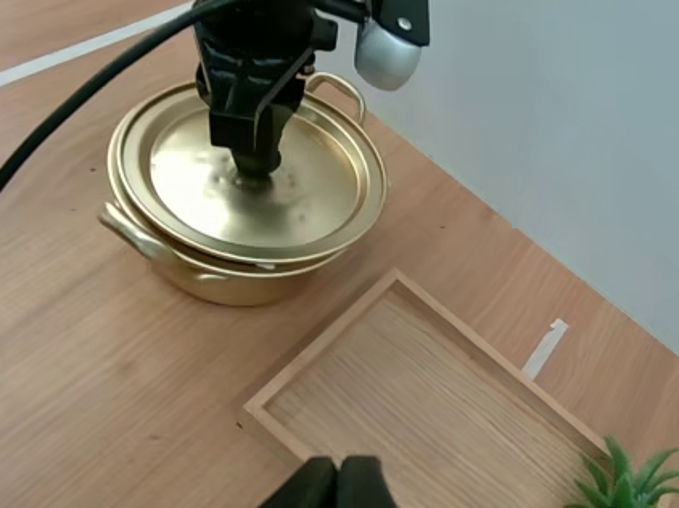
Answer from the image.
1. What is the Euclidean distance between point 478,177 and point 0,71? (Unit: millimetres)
388 mm.
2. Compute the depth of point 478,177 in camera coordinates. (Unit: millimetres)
561 mm.
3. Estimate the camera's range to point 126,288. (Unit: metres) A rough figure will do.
0.43 m.
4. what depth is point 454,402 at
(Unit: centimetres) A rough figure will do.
43 cm.
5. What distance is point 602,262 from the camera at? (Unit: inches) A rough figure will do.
20 in.
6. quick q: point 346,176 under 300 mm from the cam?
No.
